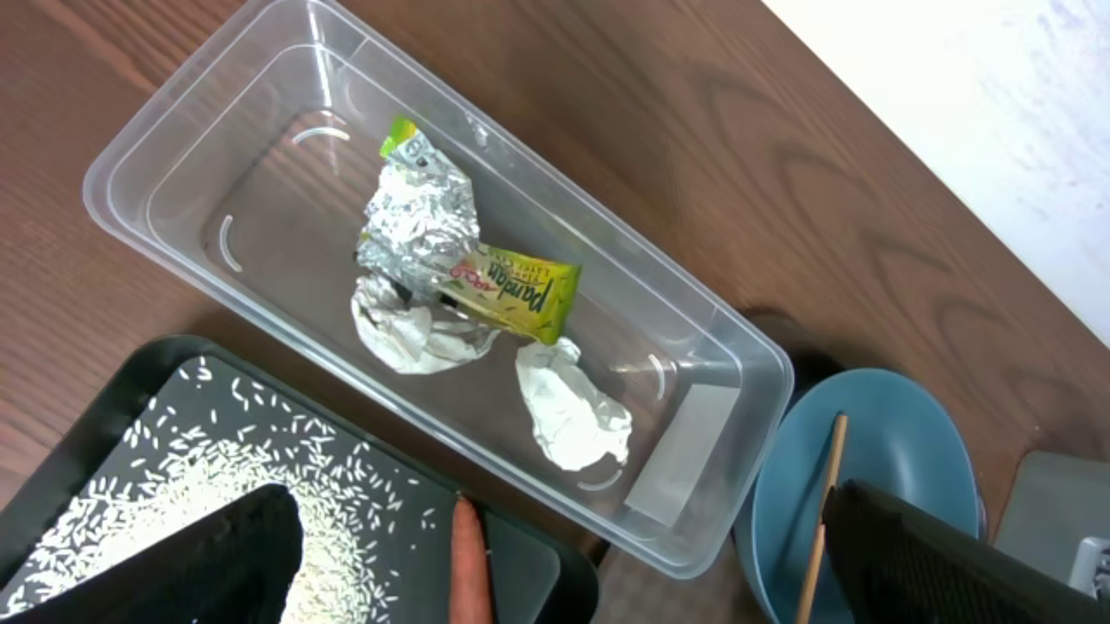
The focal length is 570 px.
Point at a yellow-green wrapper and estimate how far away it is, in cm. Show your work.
Location: (514, 286)
Edges: (456, 265), (569, 308)
Span in pixels = √((569 − 456)² + (308 − 265)²) = 121 px
Actual span ≈ 6.8 cm
Distance = focal length × actual span ÷ span in pixels = 570 × 6.8 ÷ 121 = 32.0 cm
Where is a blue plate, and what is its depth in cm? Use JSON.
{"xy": [904, 448], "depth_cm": 43.2}
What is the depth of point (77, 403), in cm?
28.0
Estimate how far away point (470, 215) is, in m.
0.313
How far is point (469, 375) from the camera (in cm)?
34.4
